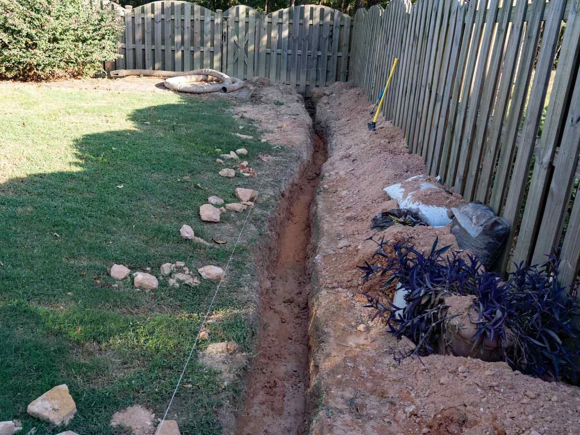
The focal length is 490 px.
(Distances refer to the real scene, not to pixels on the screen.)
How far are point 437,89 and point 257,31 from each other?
27.2 feet

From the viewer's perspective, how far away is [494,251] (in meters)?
3.70

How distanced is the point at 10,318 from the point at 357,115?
23.8 feet

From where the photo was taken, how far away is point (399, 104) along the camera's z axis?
292 inches

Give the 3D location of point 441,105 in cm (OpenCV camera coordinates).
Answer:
(169, -125, 545)

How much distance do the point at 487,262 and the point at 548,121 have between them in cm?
113

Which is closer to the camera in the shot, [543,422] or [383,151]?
[543,422]

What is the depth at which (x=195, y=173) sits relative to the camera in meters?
6.14

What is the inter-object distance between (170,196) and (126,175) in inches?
28.6

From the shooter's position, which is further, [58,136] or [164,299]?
[58,136]

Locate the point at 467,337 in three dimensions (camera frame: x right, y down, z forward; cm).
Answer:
(104, 71, 287)

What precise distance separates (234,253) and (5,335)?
200cm

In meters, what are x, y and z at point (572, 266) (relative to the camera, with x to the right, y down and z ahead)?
(1.67, 0.29, 2.87)

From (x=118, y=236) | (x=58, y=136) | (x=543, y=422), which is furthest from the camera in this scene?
(x=58, y=136)

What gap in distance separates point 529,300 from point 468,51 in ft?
9.76

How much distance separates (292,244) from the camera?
5.80 metres

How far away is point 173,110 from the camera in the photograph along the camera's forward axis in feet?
29.5

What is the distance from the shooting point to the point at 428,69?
6148 millimetres

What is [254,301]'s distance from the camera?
403 cm

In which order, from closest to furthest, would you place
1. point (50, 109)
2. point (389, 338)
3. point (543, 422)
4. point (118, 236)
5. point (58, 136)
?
point (543, 422)
point (389, 338)
point (118, 236)
point (58, 136)
point (50, 109)

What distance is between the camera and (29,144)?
6.23m

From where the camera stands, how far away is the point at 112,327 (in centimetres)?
334
